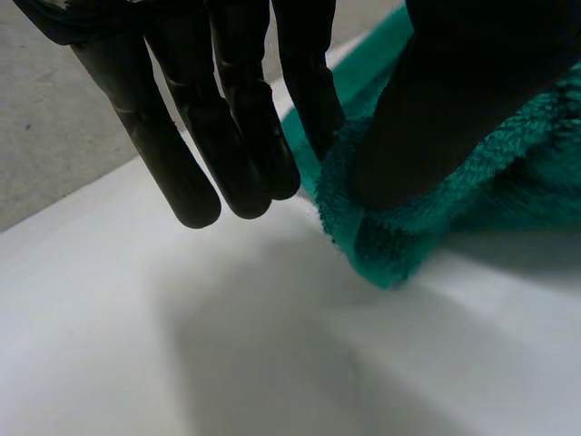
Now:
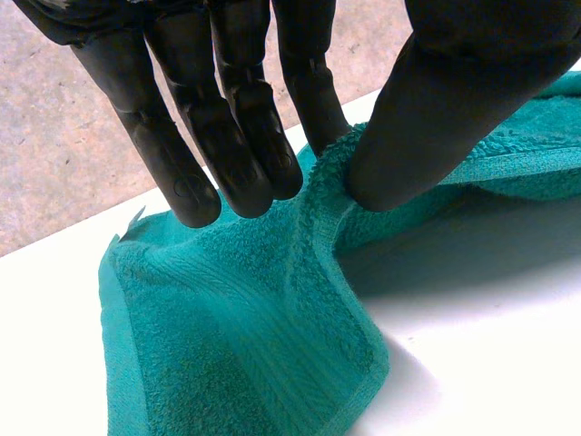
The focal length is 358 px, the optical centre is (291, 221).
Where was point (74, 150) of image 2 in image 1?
[35, 111]
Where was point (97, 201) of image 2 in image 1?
[74, 174]
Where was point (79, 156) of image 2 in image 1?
[43, 120]
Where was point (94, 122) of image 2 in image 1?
[56, 73]
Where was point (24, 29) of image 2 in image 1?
out of view
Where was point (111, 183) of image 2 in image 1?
[88, 152]
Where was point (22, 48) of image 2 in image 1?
out of view
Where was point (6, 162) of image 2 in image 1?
out of view
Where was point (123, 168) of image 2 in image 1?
[102, 131]
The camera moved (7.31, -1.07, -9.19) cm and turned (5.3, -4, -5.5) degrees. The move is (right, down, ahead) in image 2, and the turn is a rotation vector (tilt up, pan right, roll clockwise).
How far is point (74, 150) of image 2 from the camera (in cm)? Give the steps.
Match in image 1: (35, 111)
Lens distortion: small
With the camera's turn undone = (35, 111) rotated by (-5.3, 4, 5.5) degrees = (86, 129)
Disparity in y = 129 - 150 = -21 px
Pixels from centre = 129 - 221 = -92 px
Depth = (focal length * move down - pixels from centre * move ahead) / disparity = (358 * (-1.07) - (-92) * (-9.19)) / (-21) = (-383.06 - 845.48) / (-21) = -1228.54 / (-21) = 58.5 cm
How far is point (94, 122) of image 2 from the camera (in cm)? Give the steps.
Match in image 1: (56, 73)
Lens distortion: small
With the camera's turn undone = (56, 73) rotated by (-5.3, 4, 5.5) degrees = (110, 97)
Disparity in y = 97 - 122 = -25 px
Pixels from centre = 97 - 221 = -124 px
Depth = (focal length * move down - pixels from centre * move ahead) / disparity = (358 * (-1.07) - (-124) * (-9.19)) / (-25) = (-383.06 - 1139.56) / (-25) = -1522.62 / (-25) = 60.9 cm
